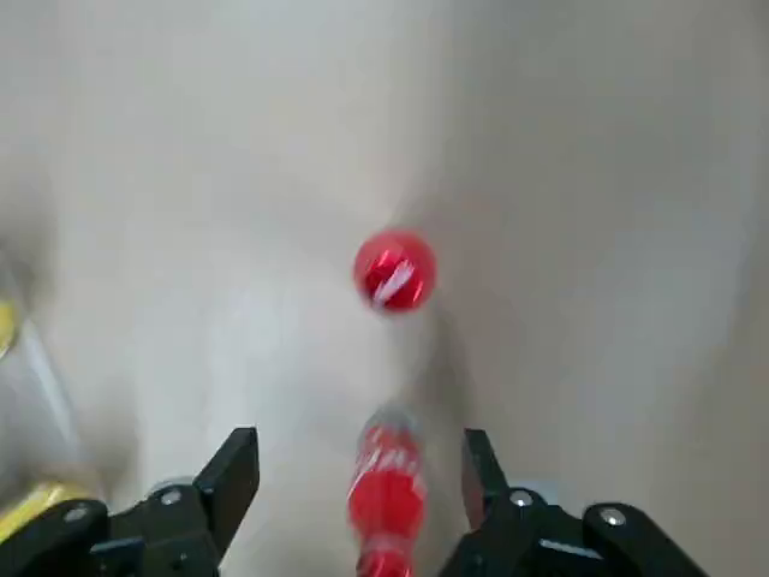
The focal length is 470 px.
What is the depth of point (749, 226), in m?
0.38
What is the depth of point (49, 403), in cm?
41.5
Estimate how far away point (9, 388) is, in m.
0.41
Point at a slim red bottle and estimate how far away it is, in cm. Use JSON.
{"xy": [386, 499], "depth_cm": 26.4}
